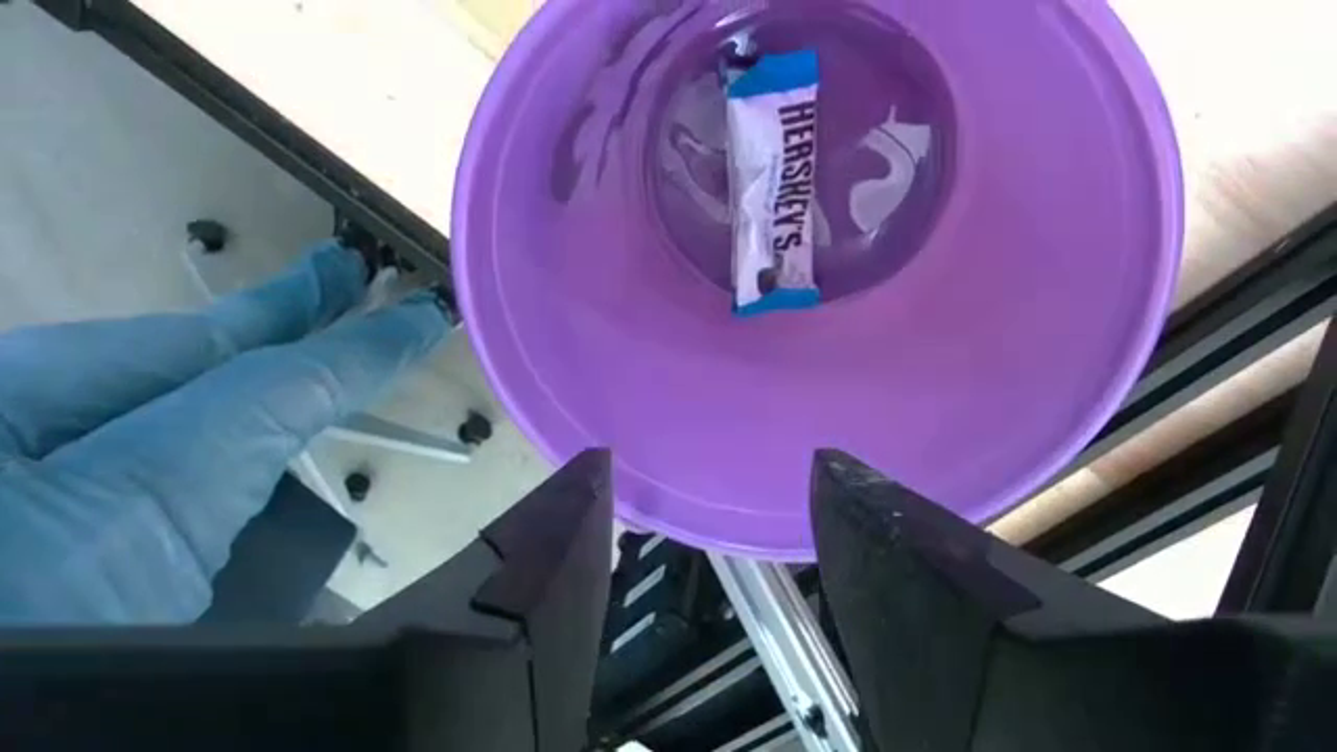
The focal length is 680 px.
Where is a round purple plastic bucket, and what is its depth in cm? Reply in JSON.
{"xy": [1045, 418], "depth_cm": 15.2}
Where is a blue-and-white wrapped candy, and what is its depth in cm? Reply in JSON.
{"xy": [771, 178], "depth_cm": 22.0}
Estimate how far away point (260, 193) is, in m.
1.201
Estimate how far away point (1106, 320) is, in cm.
14.1
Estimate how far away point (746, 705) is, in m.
0.371
